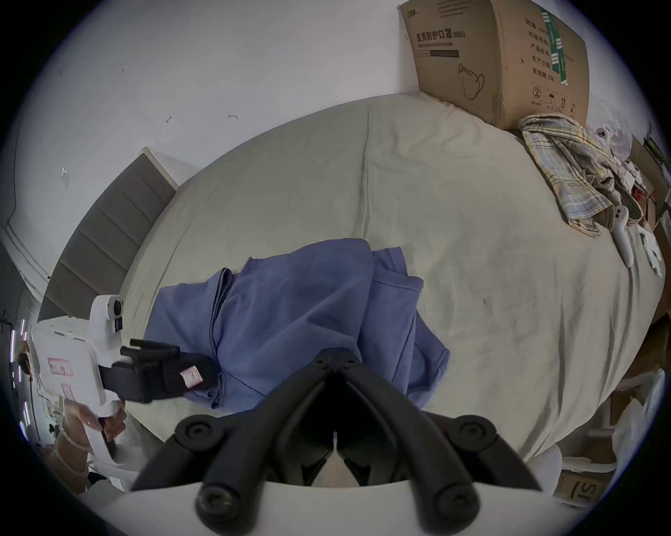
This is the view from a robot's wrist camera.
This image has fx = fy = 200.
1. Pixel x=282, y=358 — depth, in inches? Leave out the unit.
6.6
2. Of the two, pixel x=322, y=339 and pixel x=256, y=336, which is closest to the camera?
pixel x=322, y=339
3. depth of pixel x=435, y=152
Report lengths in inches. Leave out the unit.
12.1
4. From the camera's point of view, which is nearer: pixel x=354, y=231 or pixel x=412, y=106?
pixel x=354, y=231
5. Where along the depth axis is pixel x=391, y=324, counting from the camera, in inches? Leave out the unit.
6.3
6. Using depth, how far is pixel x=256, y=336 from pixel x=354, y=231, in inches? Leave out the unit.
6.8
